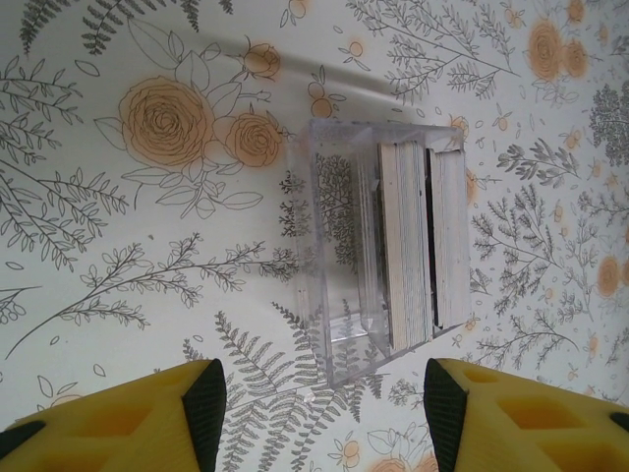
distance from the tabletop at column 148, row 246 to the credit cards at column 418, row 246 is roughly 11.8 cm
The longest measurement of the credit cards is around 8.3 cm.
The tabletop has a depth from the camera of 17.1 cm.
